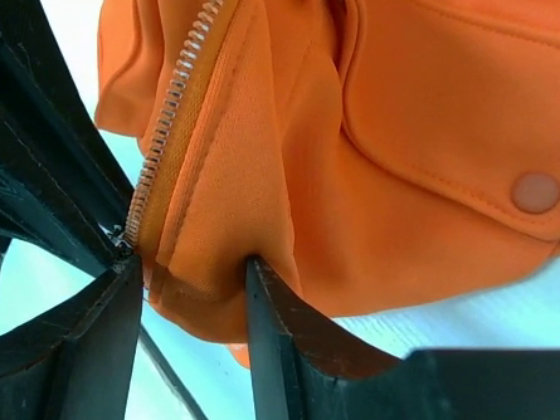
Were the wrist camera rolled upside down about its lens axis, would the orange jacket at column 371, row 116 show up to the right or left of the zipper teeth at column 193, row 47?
left
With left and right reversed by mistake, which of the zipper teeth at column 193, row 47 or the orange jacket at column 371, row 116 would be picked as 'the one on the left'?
the orange jacket
